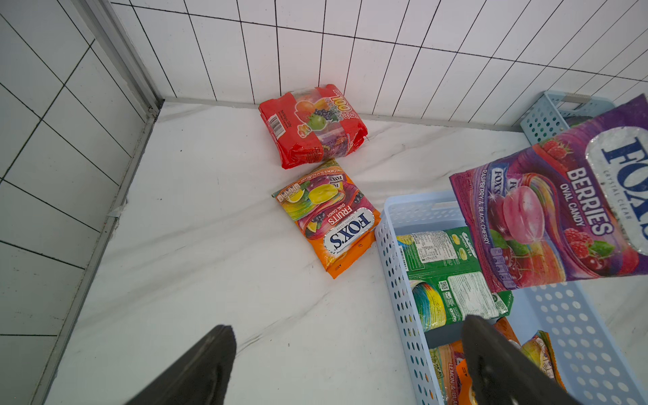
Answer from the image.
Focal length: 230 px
> Straight-line distance, gripper fingertips to the basket @ <554, 308> (centimeters)?
40.9
> Tell me the horizontal and vertical moves to align the end effector with the red bag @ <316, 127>. (Unit: centimeters) Use signs: + is right and up.
(-2.9, 2.0)
> How much approach distance remains between the fingertips and the red bag (centimeters)?
34.5
